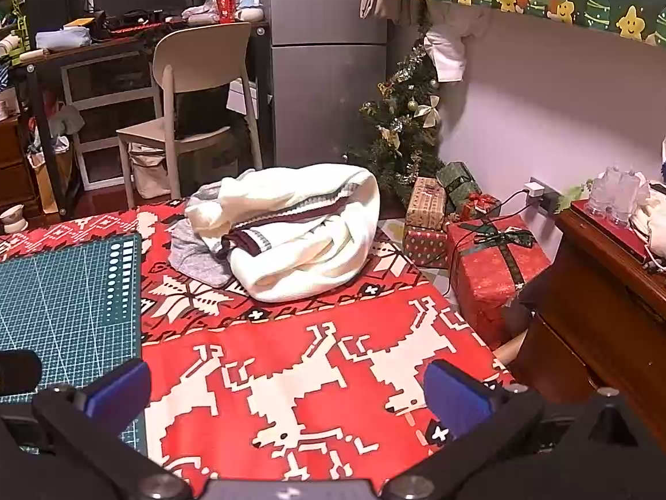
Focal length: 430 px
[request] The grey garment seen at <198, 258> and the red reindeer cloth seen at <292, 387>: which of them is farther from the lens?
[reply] It would be the grey garment.
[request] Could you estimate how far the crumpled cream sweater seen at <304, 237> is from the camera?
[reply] That's 45.5 cm.
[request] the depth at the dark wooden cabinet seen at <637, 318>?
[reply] The depth is 48.5 cm.
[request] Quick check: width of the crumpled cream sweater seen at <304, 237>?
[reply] My estimate is 20.4 cm.
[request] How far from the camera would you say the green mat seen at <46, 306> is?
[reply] Estimated at 44.4 cm.
